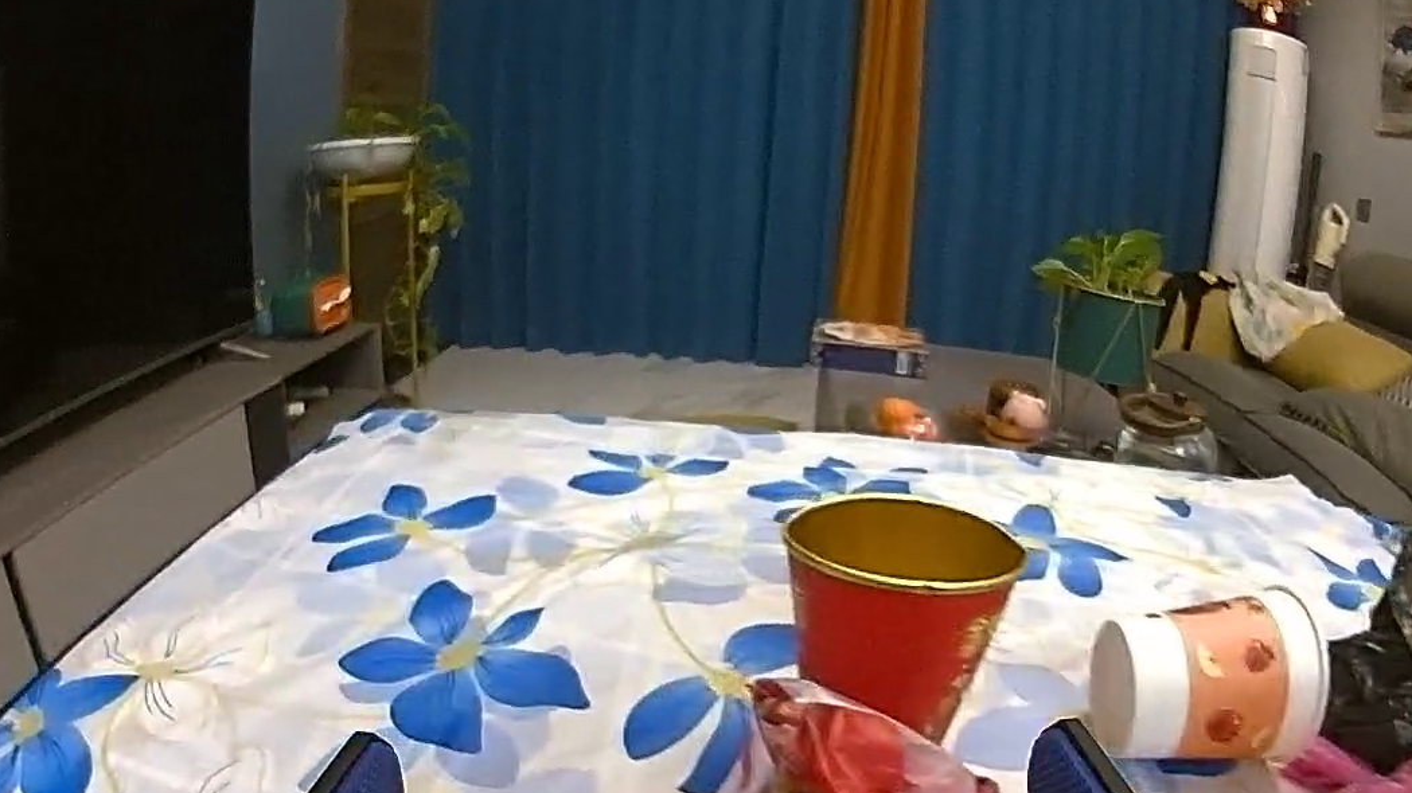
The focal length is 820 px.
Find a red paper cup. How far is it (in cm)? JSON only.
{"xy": [901, 586], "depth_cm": 23.3}
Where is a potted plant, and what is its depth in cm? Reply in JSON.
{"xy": [1096, 277], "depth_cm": 128.0}
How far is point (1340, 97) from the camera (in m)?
2.269
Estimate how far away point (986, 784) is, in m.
0.204
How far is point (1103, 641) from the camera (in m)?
0.290
